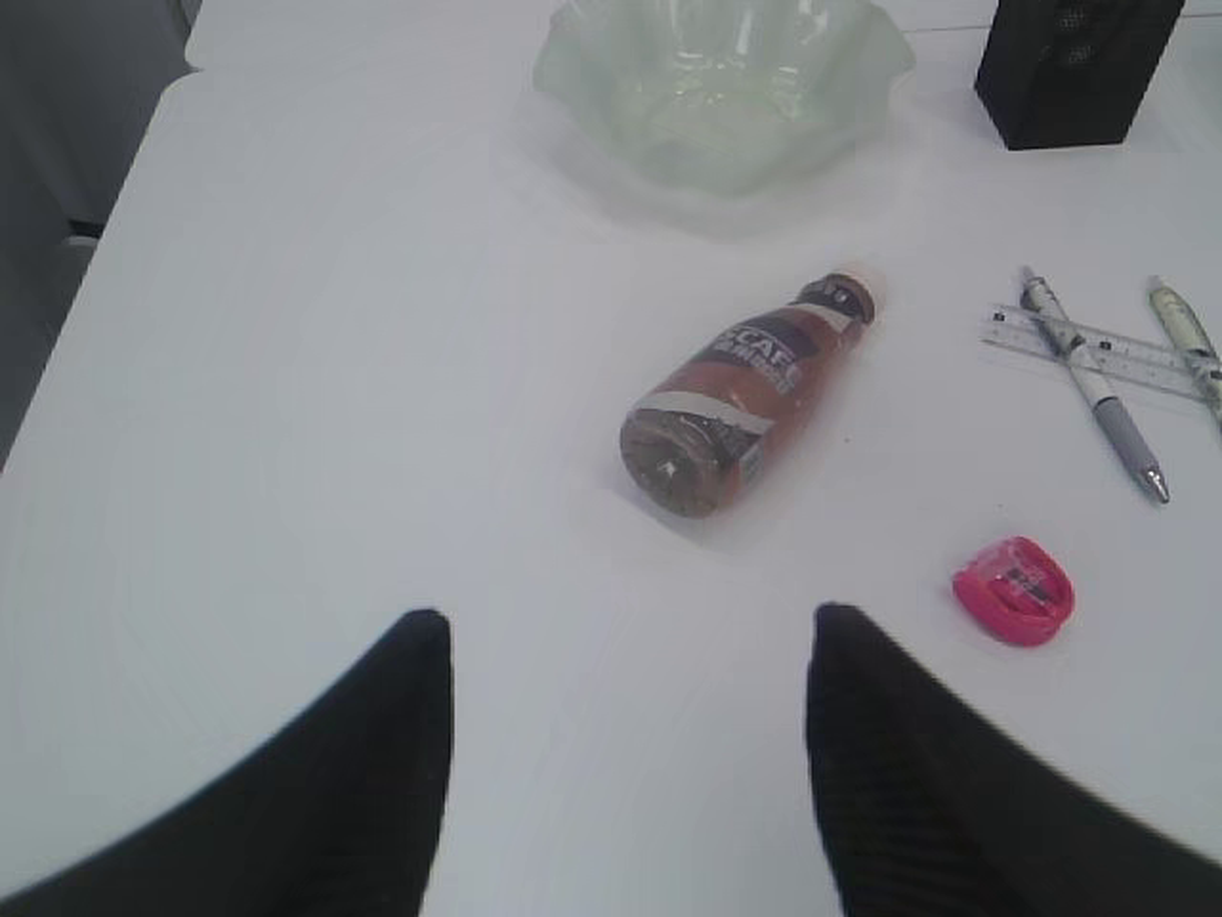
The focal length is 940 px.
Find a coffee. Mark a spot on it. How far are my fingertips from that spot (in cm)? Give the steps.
Where the fingertips would meet: at (631, 674), depth ≈ 12.0 cm
Coffee: at (745, 398), depth ≈ 38.4 cm
Ahead = object depth - fingertip depth = 38.4 - 12.0 = 26.4 cm
Right of the fingertips ≈ 5.2 cm
Down from the fingertips ≈ -4.4 cm
Total distance = √(ahead² + right² + down²) = √(26.4² + 5.2² + (-4.4)²) = 27.3 cm
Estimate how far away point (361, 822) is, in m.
0.085
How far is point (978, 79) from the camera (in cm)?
60.7
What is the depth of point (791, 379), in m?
0.400
